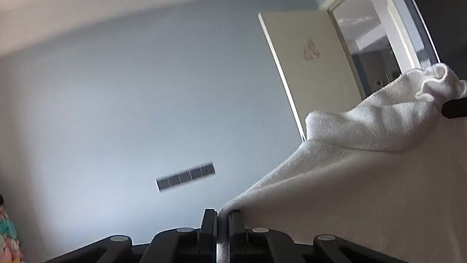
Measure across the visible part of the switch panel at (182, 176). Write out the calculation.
Physical size ≈ 45.3 cm
Edges: (157, 185), (214, 167)
Apparent size = √((214 - 157)² + (185 - 167)²) = 60 px
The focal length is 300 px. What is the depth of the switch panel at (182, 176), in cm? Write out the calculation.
Depth = focal length × physical size / apparent size = 300 × 45.3 / 60 = 226.5 cm
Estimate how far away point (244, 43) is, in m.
2.497
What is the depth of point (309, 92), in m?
2.426
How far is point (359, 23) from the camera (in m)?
2.699
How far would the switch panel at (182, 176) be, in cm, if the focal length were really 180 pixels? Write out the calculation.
Depth = focal length × physical size / apparent size = 180 × 45.3 / 60 = 135.9 cm
